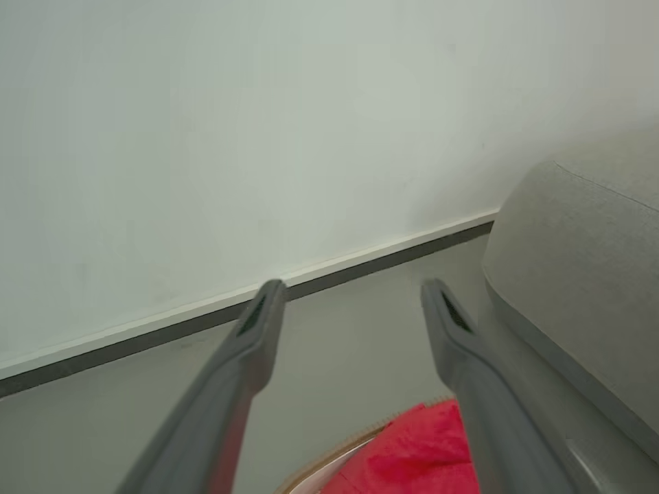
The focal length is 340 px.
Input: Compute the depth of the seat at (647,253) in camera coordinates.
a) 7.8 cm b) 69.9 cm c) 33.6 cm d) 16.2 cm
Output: c)
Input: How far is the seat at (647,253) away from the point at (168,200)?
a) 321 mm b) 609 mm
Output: b)
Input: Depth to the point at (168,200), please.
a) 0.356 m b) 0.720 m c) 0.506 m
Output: c)
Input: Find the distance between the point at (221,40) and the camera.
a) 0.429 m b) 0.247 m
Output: a)
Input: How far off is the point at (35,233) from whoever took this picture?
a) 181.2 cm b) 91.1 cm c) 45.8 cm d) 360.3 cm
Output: c)
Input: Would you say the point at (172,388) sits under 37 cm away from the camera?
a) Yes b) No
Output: b)
